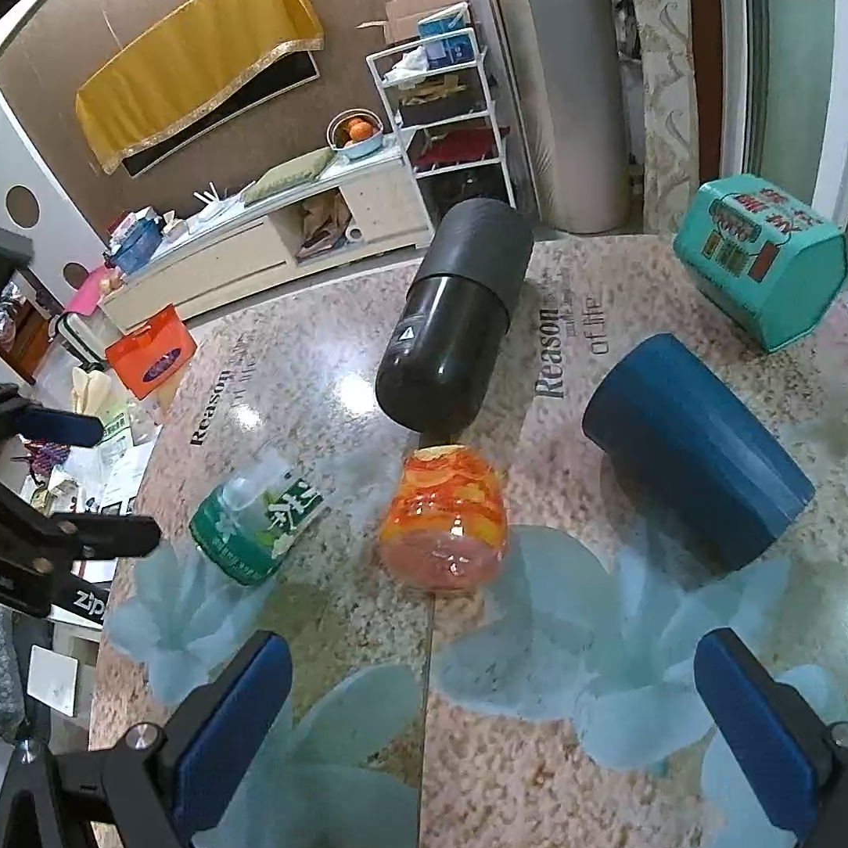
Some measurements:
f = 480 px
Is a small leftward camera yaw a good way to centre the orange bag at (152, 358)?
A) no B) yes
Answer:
B) yes
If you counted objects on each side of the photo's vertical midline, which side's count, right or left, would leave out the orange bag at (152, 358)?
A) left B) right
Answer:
B) right
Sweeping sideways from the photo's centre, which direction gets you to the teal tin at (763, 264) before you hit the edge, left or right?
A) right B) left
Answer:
A) right
